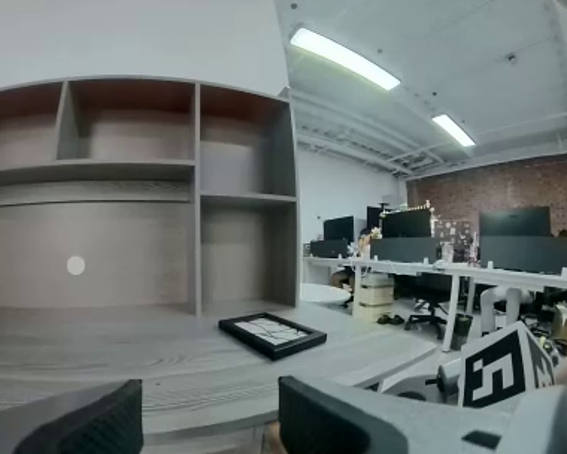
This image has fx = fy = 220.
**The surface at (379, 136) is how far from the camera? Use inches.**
Somewhere near 149.7 in.

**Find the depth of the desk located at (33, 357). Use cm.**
Roughly 14.0 cm.

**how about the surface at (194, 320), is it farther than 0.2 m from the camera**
Yes

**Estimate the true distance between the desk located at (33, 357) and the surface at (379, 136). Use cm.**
Roughly 445.7 cm in a straight line.

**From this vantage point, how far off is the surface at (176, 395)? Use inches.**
6.3 in.

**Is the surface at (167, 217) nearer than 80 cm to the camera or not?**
Yes

